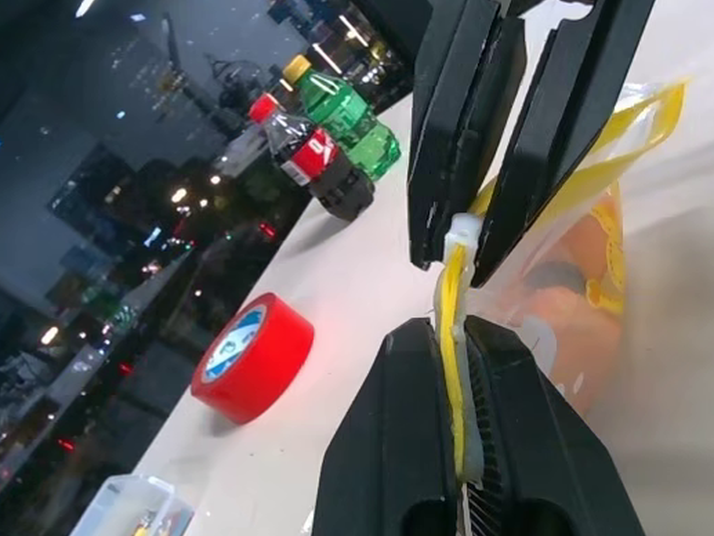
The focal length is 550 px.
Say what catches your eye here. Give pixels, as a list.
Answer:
- clear plastic bag (576, 278)
- orange snacks (573, 315)

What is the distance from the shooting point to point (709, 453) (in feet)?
0.506

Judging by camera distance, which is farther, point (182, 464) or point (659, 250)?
point (182, 464)

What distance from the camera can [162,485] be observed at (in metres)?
0.414

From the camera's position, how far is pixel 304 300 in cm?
53.6

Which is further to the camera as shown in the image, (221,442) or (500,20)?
(221,442)

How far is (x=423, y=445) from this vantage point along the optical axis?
64 mm

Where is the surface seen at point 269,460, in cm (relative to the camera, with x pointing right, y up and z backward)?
(-5.9, -13.4, -37.3)

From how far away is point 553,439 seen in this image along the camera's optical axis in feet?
0.211

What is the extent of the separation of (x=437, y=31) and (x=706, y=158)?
194 mm

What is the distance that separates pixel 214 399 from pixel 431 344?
1.307 ft

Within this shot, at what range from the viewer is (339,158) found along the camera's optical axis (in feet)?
1.860

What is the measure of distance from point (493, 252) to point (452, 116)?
0.027 meters

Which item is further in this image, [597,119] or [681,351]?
[681,351]

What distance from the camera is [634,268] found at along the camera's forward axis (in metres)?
0.227

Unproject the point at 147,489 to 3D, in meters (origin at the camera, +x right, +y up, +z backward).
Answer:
(-0.170, -0.181, -0.444)

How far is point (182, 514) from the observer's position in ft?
1.318
